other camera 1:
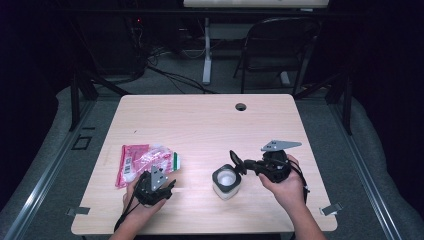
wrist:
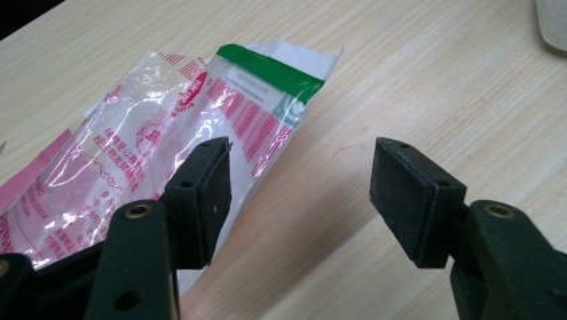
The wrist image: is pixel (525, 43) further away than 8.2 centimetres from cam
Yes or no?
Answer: yes
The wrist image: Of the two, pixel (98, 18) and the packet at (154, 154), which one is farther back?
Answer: pixel (98, 18)
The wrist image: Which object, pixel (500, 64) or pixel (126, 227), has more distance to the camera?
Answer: pixel (500, 64)
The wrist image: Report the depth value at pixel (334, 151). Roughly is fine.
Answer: 16 centimetres
